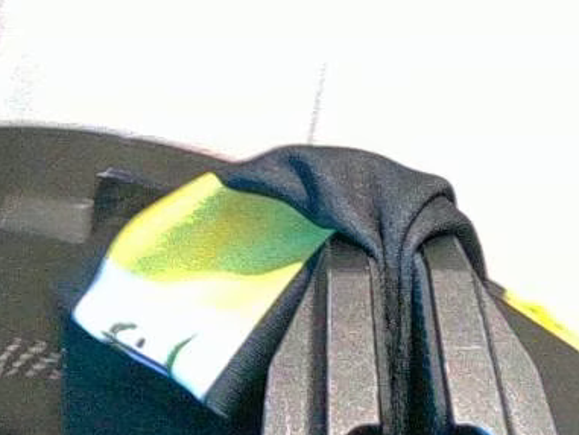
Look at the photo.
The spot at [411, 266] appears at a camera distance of 8.9 centimetres.
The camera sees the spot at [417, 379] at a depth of 8.0 centimetres.
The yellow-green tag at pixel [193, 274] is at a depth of 12.1 centimetres.
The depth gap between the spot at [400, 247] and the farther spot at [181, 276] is 3.2 centimetres.
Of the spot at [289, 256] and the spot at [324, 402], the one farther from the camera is the spot at [289, 256].
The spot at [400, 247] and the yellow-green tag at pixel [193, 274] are 4.6 centimetres apart.
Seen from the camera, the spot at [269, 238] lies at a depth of 11.3 centimetres.
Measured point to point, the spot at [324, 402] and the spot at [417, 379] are 1.4 centimetres apart.
